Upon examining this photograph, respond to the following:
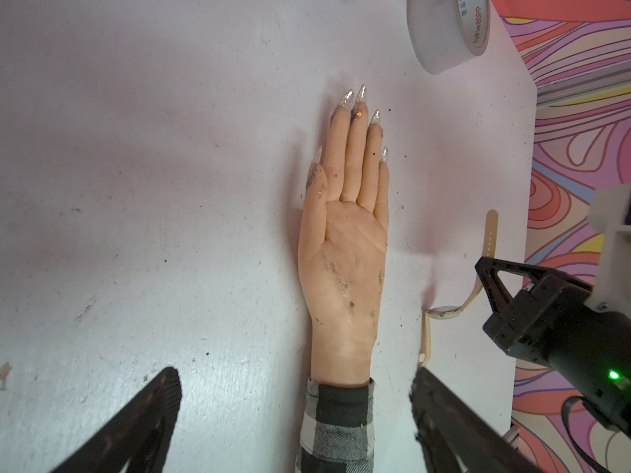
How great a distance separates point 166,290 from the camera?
0.462 ft

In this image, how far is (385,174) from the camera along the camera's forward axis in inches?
9.08

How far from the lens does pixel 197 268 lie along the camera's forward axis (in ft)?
0.498

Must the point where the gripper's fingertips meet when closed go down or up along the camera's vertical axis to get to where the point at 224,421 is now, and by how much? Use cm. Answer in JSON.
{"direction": "down", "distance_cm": 6.4}

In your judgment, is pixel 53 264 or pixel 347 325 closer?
pixel 53 264

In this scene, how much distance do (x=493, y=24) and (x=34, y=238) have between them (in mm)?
629

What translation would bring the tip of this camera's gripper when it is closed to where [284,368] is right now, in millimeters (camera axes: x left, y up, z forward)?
(15, -44, 105)

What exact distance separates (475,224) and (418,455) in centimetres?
31.0

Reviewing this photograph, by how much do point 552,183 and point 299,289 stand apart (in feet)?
2.453

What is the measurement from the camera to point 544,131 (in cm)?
69.3

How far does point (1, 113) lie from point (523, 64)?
0.769m

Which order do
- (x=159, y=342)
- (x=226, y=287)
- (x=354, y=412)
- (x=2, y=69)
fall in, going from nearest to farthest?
(x=2, y=69)
(x=159, y=342)
(x=226, y=287)
(x=354, y=412)

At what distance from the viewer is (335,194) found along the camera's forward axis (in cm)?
19.8

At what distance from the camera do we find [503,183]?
0.518m

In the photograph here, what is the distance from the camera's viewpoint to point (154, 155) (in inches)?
5.23

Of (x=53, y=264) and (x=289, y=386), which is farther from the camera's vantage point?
(x=289, y=386)

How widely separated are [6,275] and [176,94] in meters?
0.111

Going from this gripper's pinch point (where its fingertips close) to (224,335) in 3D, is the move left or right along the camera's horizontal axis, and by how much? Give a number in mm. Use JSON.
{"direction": "left", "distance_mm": 50}

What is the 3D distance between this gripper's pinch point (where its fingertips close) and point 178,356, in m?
0.089

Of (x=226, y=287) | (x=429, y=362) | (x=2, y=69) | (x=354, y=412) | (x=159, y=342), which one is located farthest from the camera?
(x=429, y=362)

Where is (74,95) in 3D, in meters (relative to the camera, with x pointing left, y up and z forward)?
(0.110, 0.060, 0.109)

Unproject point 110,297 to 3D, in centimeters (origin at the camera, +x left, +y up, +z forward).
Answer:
(10.3, -2.9, 12.3)

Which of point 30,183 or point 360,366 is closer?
point 30,183

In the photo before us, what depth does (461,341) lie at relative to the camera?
421 mm

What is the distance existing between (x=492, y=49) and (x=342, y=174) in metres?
0.434

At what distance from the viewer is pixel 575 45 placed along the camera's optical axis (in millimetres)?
555

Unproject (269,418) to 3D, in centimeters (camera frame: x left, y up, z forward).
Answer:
(3.4, -12.5, 19.4)
